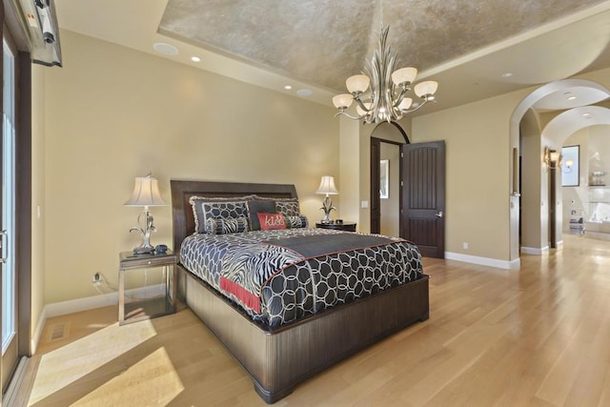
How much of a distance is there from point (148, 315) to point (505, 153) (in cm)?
584

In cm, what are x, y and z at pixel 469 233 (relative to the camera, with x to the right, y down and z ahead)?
(314, 56, 540)

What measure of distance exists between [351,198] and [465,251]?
2438 millimetres

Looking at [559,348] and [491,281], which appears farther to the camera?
[491,281]

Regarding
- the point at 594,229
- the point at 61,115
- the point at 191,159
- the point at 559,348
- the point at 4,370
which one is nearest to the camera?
the point at 4,370

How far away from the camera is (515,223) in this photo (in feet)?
16.8

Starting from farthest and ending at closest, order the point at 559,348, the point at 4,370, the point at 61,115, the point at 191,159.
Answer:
the point at 191,159 → the point at 61,115 → the point at 559,348 → the point at 4,370

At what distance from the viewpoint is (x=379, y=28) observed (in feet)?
11.6

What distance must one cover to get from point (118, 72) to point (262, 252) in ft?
9.55

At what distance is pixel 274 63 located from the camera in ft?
12.8

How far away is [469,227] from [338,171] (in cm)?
271

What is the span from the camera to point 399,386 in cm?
186

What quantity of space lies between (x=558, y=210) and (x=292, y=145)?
6971mm

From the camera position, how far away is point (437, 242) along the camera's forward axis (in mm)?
5770

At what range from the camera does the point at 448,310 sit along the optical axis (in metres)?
3.09

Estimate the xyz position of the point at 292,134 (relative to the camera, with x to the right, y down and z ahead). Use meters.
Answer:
(-0.22, -1.18, 4.88)

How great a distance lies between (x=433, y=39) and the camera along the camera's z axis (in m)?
3.52

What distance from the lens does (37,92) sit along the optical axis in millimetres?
2506

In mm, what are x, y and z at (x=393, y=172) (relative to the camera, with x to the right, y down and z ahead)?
(2269, -809, 7281)

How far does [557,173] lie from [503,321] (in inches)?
248

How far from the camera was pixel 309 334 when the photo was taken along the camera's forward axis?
1.88 m

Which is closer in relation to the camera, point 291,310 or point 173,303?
point 291,310

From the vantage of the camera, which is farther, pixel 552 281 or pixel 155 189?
pixel 552 281
